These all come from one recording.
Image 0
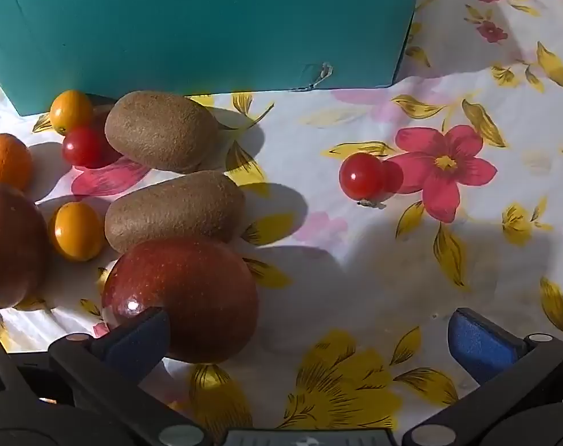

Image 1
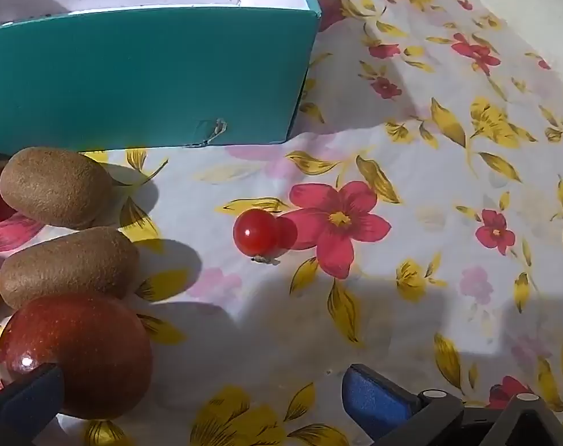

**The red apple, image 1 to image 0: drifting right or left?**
right

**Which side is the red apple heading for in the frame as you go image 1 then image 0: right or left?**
right

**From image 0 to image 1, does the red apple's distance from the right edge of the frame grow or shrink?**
grow

